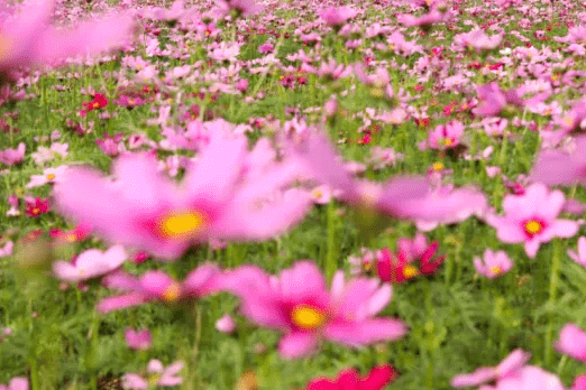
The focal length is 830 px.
how big is the magenta cosmos flower at (190, 204) lengthwise
I need it in metres. Just the number.
=> 0.084
